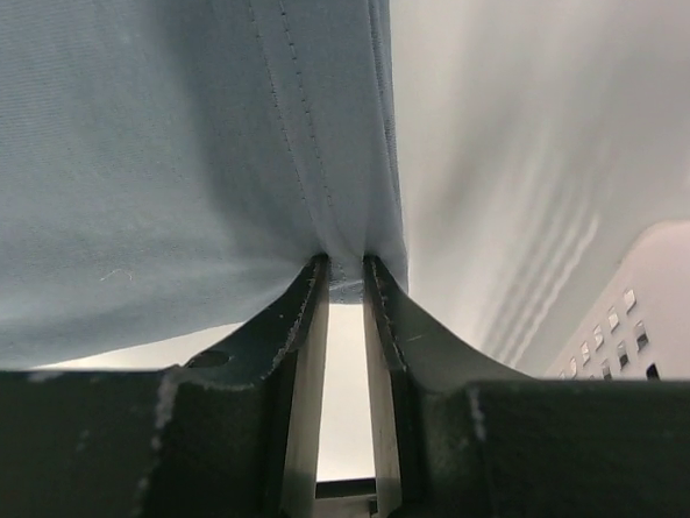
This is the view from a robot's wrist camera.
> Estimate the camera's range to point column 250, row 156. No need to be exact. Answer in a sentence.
Looking through the camera, point column 250, row 156 is about 12 cm away.
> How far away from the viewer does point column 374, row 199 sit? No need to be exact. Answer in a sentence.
From the lens, point column 374, row 199 is about 13 cm away.
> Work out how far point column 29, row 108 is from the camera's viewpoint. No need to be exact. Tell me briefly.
The scene depth at point column 29, row 108 is 11 cm.
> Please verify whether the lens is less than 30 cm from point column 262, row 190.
Yes
